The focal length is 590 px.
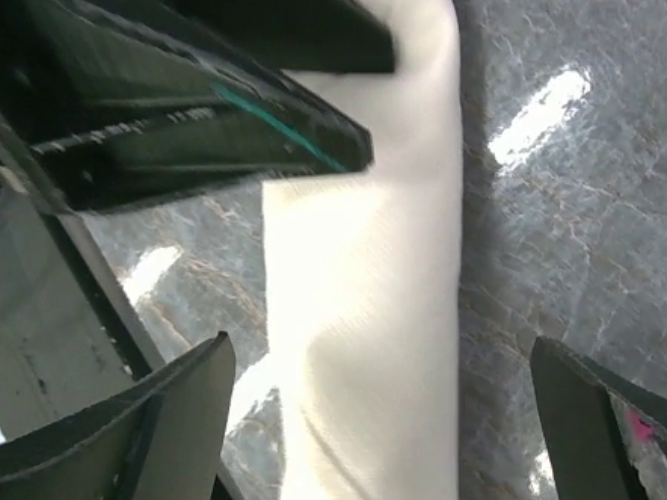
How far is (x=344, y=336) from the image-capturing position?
18.2cm

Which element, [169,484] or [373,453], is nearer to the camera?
[169,484]

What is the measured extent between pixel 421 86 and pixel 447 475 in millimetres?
123

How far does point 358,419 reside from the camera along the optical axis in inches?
7.05

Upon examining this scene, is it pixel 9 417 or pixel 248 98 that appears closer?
pixel 248 98

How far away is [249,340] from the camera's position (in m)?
0.251

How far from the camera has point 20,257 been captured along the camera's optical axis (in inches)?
13.24

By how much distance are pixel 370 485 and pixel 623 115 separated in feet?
0.437

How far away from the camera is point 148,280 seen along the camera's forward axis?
0.928ft

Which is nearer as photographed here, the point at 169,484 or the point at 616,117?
the point at 169,484

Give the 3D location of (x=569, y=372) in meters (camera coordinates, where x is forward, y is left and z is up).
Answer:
(0.117, -0.049, -0.025)

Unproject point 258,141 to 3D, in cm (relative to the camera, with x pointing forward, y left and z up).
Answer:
(15.0, 1.8, 2.7)

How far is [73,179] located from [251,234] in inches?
3.70

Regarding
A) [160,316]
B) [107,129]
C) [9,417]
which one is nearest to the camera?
[107,129]

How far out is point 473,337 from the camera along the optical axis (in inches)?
7.68

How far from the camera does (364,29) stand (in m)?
0.181

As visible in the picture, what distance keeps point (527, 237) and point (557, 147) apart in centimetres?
2.9

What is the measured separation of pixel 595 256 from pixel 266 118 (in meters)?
0.104

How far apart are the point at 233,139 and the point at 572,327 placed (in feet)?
0.375

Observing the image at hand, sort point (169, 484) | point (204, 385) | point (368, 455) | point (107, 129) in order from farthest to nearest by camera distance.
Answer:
point (368, 455)
point (107, 129)
point (204, 385)
point (169, 484)

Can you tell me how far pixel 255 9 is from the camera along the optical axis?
0.603 ft

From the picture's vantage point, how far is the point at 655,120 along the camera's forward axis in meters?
0.161

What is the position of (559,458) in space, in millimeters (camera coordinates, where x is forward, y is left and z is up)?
(123, -49, -46)
